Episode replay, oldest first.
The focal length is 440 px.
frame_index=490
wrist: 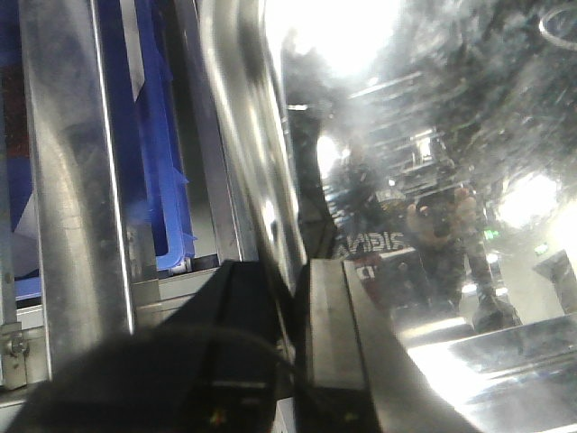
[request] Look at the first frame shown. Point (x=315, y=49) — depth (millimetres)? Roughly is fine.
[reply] ~161 mm
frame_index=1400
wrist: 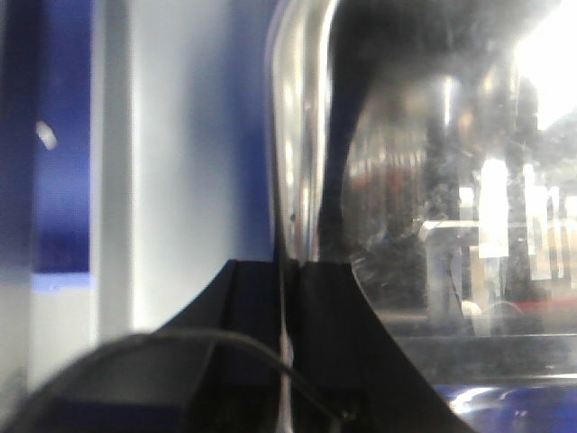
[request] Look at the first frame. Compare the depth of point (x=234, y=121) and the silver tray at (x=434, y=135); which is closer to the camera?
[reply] Point (x=234, y=121)
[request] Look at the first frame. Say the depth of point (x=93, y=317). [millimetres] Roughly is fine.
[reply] ~180 mm
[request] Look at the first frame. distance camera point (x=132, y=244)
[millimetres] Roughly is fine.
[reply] ~196 mm
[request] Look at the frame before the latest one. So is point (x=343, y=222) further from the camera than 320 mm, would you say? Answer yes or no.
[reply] No
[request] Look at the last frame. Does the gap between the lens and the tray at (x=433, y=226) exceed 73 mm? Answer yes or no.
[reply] Yes
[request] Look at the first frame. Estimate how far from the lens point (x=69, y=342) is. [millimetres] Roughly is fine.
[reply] ~177 mm
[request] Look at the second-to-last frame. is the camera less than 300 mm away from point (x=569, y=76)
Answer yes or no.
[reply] Yes
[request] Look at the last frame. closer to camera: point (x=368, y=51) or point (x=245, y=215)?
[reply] Point (x=368, y=51)
